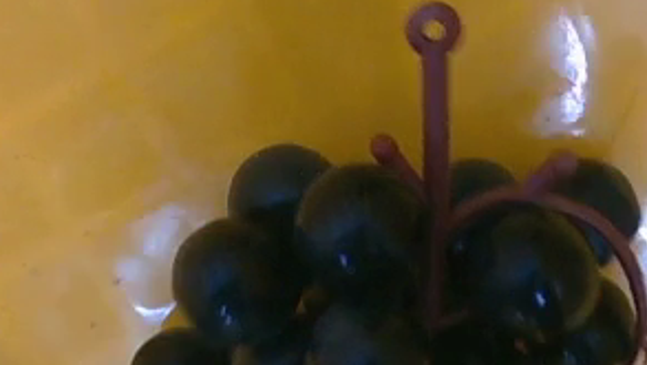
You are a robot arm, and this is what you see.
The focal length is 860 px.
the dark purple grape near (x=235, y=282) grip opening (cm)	2
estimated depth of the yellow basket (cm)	14
